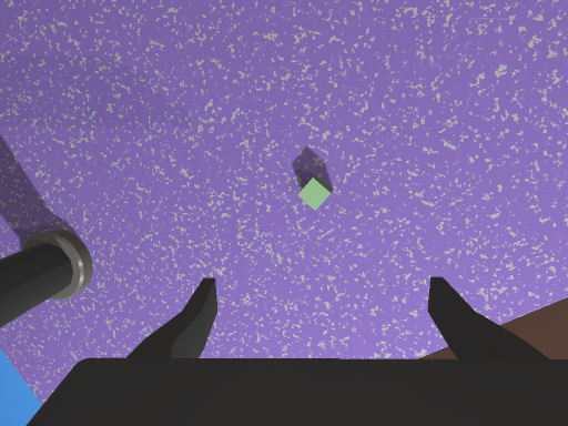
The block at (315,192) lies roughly 9.5 inches from the fingertips.
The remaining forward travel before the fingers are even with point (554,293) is 8.6 inches.
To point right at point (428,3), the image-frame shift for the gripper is up.
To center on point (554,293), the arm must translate right.
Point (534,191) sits 15.3 inches from the camera.
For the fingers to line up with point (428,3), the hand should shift 4.3 inches right.
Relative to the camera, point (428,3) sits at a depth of 14.5 inches.
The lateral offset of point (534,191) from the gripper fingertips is 8.6 inches right.
